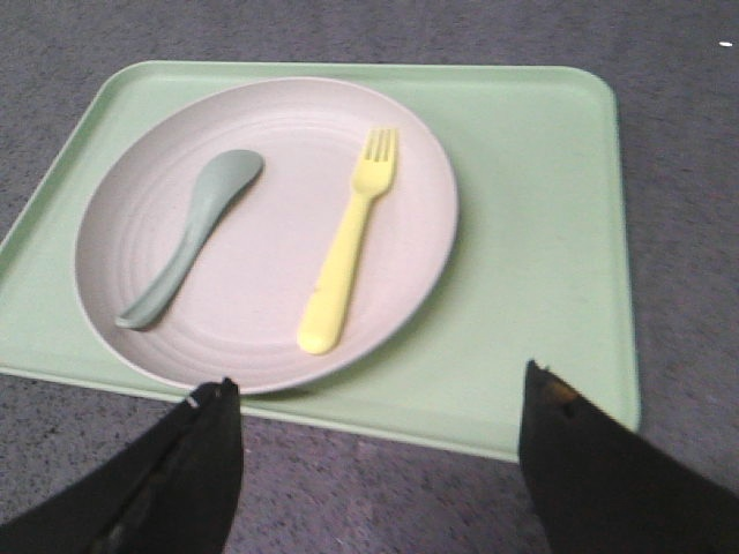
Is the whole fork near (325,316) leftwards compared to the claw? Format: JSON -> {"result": true}
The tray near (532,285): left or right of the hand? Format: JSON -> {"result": "right"}
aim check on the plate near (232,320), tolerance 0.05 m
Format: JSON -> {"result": false}
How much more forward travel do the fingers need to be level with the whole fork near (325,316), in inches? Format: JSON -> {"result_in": 7}
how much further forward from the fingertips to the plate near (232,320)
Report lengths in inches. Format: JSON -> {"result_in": 8}
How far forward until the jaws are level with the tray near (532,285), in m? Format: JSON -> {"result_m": 0.19}
